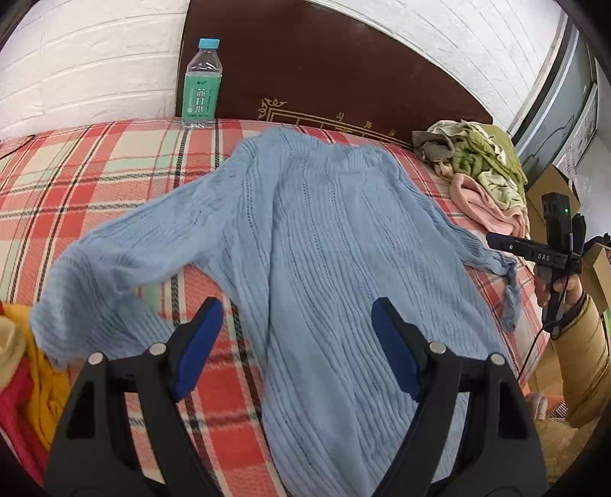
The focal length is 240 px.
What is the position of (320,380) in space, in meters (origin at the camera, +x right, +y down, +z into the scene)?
(0.019, 0.114, 0.172)

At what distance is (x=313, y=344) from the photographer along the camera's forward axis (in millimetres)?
190

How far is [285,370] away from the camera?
0.555 ft

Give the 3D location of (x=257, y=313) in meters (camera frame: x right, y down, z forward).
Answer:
(-0.032, 0.057, 0.182)

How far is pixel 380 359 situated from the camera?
194 mm

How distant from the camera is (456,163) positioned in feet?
1.425

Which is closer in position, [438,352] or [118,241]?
[438,352]

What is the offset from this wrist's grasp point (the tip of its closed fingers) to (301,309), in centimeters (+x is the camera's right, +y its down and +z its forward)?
(0.4, 2.4, 7.2)

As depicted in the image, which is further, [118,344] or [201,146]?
[201,146]

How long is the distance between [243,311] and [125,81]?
0.435 m

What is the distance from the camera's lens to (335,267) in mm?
235

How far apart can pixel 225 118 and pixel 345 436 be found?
0.475 meters

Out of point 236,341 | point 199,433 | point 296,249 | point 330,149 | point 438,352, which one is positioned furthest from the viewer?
point 330,149

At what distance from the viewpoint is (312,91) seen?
0.373 metres

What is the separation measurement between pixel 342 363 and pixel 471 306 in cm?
23.9

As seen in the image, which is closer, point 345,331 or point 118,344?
point 118,344

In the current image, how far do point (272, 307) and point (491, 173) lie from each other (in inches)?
23.95

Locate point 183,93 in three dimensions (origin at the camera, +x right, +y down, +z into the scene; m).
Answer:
(-0.181, -0.238, 0.288)

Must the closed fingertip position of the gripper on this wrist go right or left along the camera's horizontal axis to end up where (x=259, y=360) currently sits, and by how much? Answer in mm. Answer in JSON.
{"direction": "left", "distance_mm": 30}

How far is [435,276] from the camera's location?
0.282m

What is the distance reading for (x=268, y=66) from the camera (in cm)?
31.5

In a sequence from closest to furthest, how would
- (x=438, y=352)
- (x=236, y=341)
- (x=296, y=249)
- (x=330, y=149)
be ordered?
(x=438, y=352) < (x=236, y=341) < (x=296, y=249) < (x=330, y=149)

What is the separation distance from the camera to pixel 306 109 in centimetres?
40.0

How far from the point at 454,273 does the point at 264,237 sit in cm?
28.8

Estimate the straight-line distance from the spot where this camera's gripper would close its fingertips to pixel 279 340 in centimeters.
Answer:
7.0

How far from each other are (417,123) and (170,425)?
63.9 cm

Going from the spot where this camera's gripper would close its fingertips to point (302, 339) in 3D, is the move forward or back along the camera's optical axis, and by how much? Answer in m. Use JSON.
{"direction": "forward", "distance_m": 0.059}
